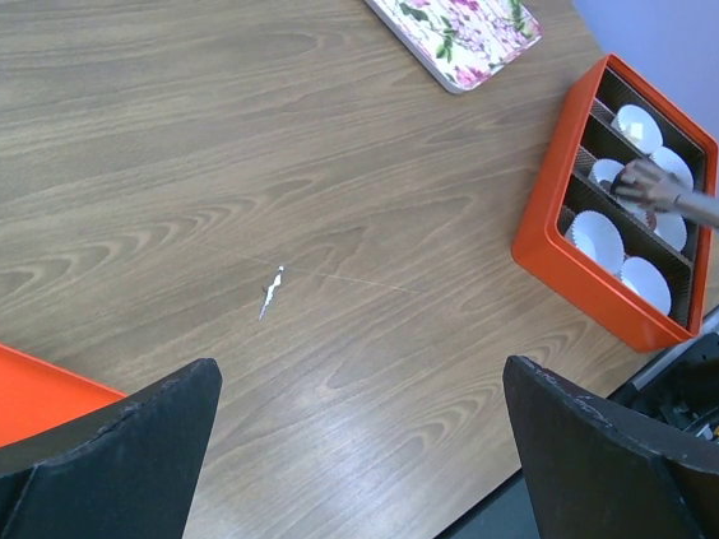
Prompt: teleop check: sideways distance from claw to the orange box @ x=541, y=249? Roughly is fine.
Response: right: 172 millimeters

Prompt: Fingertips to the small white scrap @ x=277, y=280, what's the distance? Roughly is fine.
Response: approx. 257 millimeters

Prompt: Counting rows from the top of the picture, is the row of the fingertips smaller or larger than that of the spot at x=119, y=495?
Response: smaller

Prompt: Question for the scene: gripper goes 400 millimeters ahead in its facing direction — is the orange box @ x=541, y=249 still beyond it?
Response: no

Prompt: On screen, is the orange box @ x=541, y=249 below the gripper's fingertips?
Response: no

